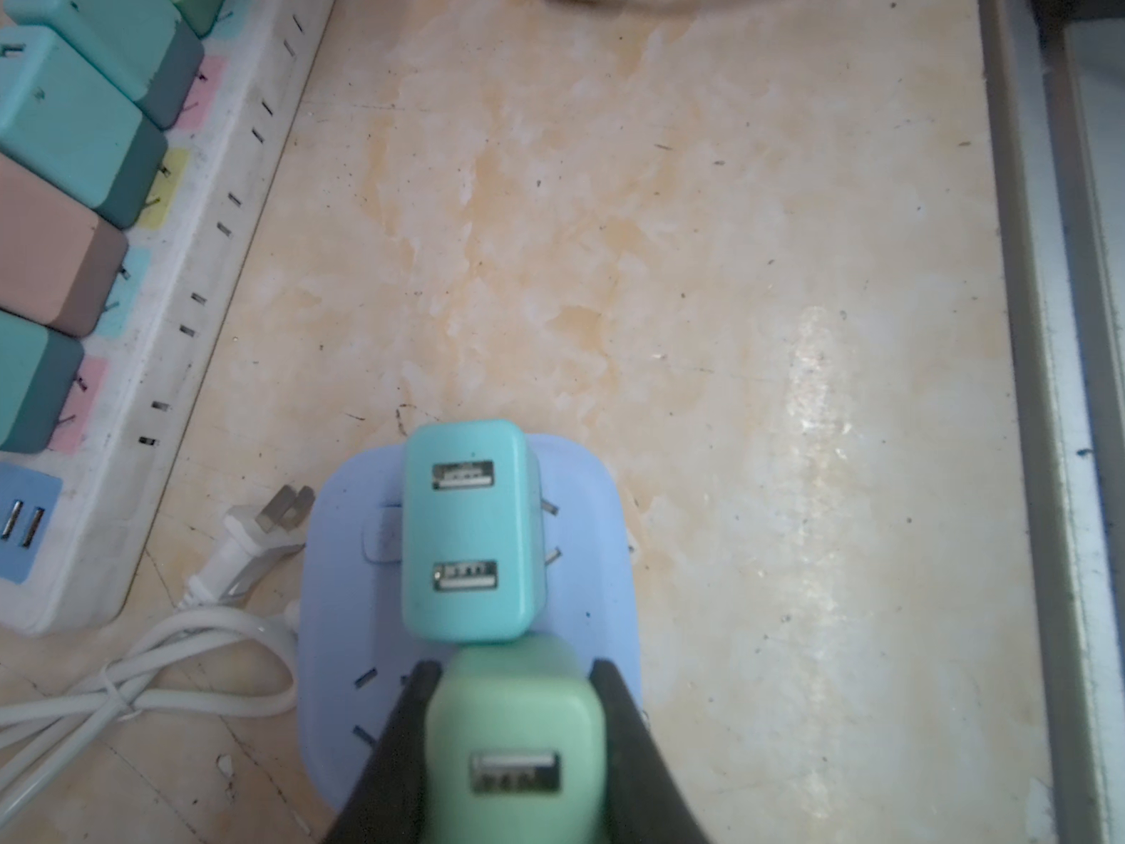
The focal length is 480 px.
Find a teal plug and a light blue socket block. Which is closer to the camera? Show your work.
Teal plug: at (516, 714), depth ≈ 6.8 cm
Light blue socket block: at (36, 105), depth ≈ 15.1 cm
Compare the depths: 6.8 < 15.1
Answer: teal plug
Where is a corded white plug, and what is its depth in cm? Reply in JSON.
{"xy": [259, 539], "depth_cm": 15.5}
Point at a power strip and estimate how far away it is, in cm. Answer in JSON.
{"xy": [22, 533], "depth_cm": 16.6}
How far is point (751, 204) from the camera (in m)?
0.177
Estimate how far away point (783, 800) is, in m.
0.137
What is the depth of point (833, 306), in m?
0.165
